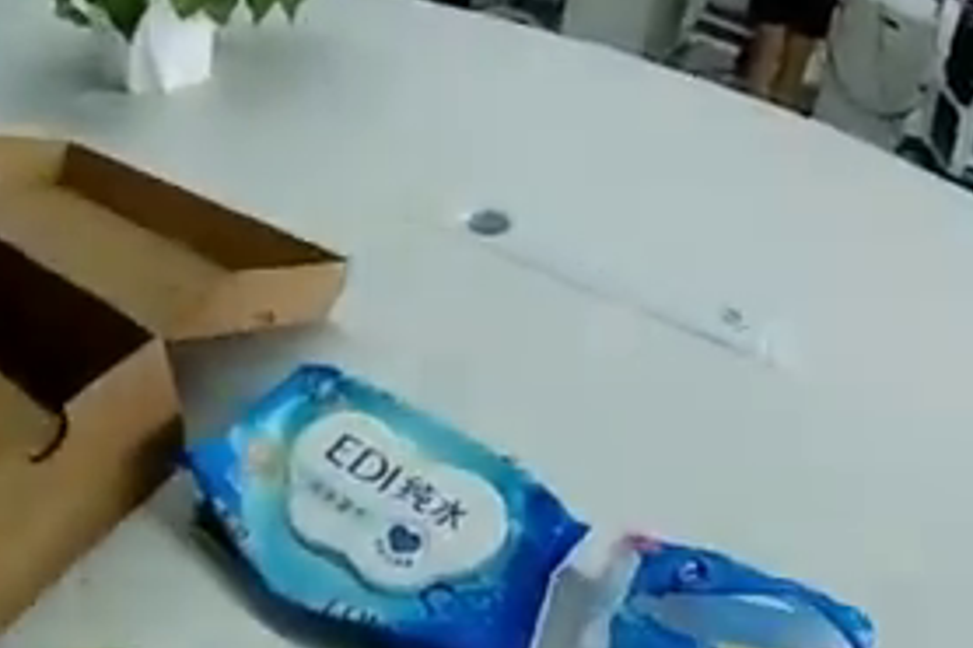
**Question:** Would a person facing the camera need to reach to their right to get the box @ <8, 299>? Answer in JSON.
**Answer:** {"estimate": "yes"}

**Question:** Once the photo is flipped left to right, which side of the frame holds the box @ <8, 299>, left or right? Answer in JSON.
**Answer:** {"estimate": "right"}

